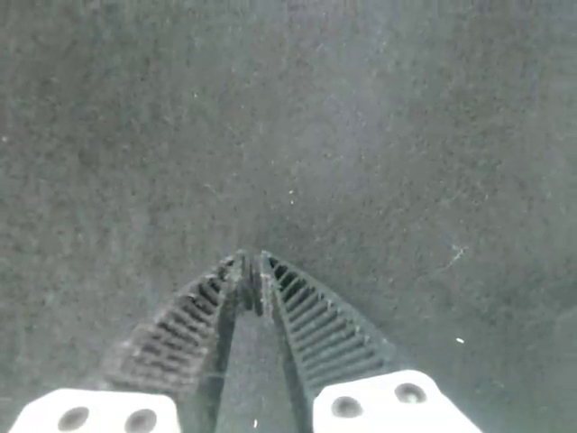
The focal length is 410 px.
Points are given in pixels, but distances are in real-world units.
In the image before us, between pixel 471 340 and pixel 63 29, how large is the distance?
0.16 m

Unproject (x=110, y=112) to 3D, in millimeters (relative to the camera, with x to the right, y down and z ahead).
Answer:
(-51, -29, 121)

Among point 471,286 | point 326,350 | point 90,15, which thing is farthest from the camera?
point 471,286

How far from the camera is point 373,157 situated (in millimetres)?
131

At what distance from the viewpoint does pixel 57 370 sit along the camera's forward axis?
126 millimetres

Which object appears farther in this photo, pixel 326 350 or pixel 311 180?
pixel 311 180

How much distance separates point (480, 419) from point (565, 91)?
0.12 meters

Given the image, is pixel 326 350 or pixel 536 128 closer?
pixel 326 350

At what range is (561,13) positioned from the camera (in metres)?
0.13

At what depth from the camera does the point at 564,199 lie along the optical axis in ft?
0.46

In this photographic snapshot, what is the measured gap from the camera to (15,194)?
0.12 m

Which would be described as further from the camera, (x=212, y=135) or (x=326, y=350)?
(x=212, y=135)

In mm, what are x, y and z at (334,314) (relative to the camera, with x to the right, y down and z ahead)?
(12, 25, 98)

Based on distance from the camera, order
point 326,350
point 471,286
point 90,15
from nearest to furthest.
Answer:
1. point 326,350
2. point 90,15
3. point 471,286

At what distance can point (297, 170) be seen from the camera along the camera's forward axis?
0.13 meters

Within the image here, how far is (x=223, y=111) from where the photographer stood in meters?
0.12

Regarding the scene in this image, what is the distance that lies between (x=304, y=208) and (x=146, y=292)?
5.5cm

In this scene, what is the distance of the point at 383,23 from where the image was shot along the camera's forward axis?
12.7cm

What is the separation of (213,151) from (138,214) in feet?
0.10

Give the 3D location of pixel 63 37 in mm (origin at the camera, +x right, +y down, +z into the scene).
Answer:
(-63, -49, 118)

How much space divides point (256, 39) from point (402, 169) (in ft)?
0.20

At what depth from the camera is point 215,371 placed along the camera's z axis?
0.09 meters

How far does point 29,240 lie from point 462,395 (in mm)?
149
